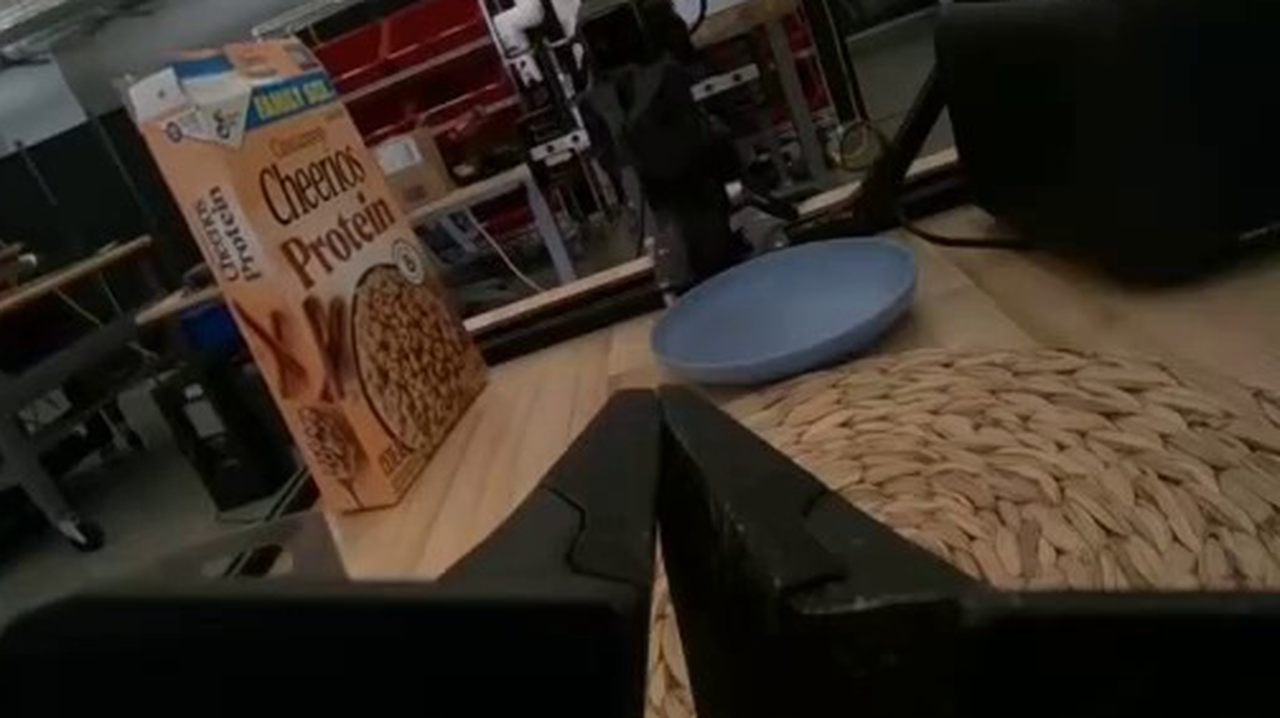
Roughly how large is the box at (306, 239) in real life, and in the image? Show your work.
Physical span ≈ 33.3 cm
Edge pixels: (213, 51), (421, 468)
Span in pixels = √((421 − 213)² + (468 − 51)²) = 466 px
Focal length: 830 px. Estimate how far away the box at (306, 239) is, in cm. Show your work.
Depth = focal length × physical span ÷ span in pixels = 830 × 33.3 ÷ 466 = 59.3 cm
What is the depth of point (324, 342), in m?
0.572
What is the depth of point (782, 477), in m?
0.077
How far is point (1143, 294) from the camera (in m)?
0.486
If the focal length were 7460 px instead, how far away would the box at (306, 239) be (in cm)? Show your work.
Depth = focal length × physical span ÷ span in pixels = 7460 × 33.3 ÷ 466 = 533.1 cm
